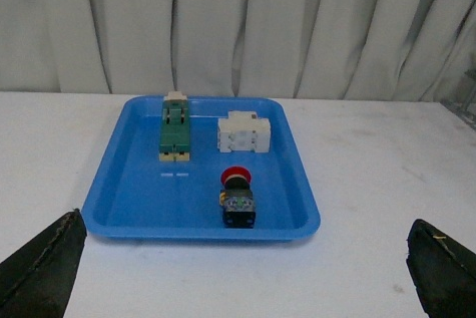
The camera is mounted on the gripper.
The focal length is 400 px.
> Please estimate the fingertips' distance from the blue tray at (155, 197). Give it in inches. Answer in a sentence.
The gap from the gripper tips to the blue tray at (155, 197) is around 16.4 in.
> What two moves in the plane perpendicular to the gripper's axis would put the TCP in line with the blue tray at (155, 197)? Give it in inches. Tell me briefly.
It's 2.7 in left and 10.1 in down.
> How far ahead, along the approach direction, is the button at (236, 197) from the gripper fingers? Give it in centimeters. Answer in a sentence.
Looking down the gripper's axis, the fingertips are behind the button at (236, 197) by 28.3 cm.
